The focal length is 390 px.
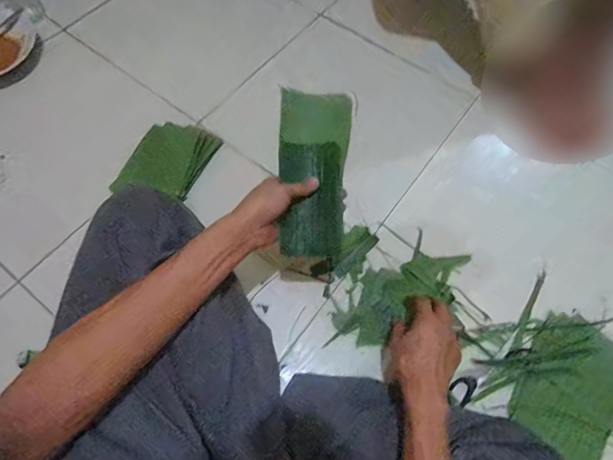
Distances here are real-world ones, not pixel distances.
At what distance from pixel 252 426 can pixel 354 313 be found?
22.2cm

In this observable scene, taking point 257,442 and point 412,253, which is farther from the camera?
point 412,253

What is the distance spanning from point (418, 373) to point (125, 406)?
326mm

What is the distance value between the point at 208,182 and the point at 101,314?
1.135 ft

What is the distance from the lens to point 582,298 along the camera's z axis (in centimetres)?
62.0

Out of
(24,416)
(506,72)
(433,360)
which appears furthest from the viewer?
(506,72)

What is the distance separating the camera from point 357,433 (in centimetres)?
47.0

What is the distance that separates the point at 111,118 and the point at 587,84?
0.853 metres

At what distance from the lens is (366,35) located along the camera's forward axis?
82.9 centimetres

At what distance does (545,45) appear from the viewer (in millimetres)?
698

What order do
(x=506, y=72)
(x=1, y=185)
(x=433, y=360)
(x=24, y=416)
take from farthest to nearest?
(x=506, y=72) → (x=1, y=185) → (x=433, y=360) → (x=24, y=416)

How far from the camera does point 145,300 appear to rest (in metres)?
0.390

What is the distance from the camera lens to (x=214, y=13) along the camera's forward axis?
0.951 m

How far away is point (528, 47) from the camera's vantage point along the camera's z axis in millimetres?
710

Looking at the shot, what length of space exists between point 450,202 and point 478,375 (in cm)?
28.7

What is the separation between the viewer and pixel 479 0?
0.718 metres

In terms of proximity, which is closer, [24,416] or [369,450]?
[24,416]

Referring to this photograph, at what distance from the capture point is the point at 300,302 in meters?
0.607

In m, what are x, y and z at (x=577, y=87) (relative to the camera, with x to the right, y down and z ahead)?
(0.474, -0.250, 0.687)

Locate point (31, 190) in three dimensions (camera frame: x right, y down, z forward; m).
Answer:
(-0.488, -0.071, 0.695)

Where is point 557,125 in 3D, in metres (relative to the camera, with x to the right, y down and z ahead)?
(0.453, -0.189, 0.707)

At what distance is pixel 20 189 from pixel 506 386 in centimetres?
84.7

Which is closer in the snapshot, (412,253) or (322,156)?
(322,156)
